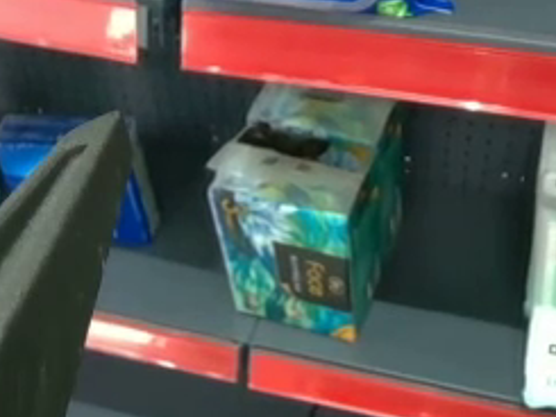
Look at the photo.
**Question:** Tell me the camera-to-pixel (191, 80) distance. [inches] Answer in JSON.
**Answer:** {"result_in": 34.9}

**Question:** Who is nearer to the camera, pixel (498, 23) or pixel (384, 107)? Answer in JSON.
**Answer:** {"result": "pixel (498, 23)"}

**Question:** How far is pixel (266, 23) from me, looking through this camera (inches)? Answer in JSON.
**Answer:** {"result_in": 18.5}

